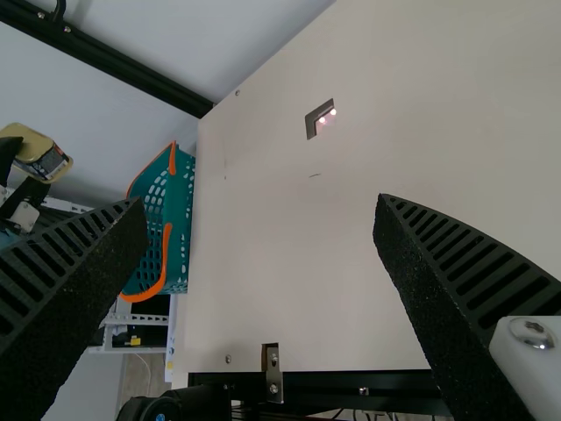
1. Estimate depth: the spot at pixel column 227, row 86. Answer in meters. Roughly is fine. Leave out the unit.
0.87
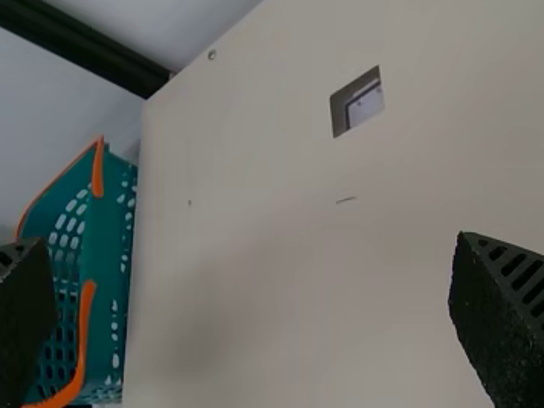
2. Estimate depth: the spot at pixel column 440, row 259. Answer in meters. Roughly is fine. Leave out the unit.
0.45
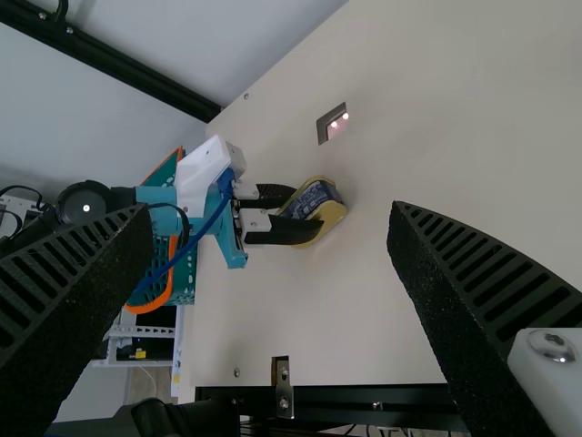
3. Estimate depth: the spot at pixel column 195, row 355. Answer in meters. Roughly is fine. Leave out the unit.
0.69
